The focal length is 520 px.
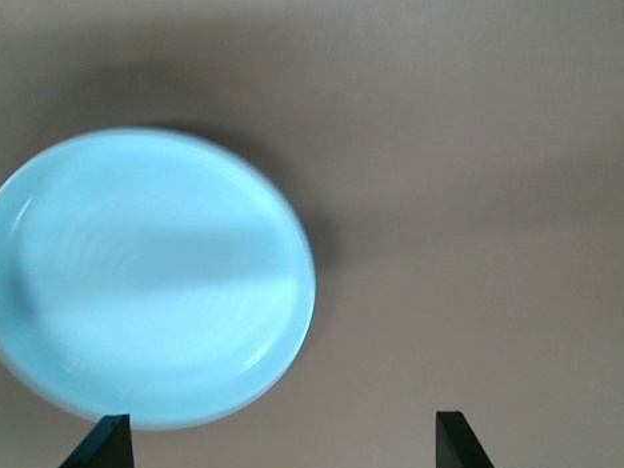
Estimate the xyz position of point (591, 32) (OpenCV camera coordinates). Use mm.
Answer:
(146, -106, 266)

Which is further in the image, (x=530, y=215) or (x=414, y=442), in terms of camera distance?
(x=414, y=442)

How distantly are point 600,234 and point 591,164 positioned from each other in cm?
4.6

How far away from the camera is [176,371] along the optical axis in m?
0.324

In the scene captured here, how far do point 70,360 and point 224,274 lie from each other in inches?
4.43

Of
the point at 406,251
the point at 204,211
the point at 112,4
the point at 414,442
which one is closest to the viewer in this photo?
the point at 112,4

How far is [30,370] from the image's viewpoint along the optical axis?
0.307 m

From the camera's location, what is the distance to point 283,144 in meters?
0.279

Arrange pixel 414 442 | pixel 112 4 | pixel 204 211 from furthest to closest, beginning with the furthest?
1. pixel 414 442
2. pixel 204 211
3. pixel 112 4

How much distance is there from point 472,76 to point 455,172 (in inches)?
2.07

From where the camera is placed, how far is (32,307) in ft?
0.994

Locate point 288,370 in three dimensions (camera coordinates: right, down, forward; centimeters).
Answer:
(-1.5, 8.8, 33.3)

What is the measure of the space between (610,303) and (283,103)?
245 millimetres

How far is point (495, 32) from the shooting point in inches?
10.38

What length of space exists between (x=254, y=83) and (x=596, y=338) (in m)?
0.275

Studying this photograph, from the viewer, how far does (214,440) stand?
1.151 ft

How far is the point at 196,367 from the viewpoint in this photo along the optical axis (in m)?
0.324

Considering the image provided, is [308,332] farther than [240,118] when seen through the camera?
Yes

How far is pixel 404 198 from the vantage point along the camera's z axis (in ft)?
0.966

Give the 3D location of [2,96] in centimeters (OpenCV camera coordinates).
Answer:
(-15.6, -6.9, 26.0)

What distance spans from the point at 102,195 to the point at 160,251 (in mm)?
44

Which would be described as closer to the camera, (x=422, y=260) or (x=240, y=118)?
(x=240, y=118)

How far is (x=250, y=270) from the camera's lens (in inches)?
11.89
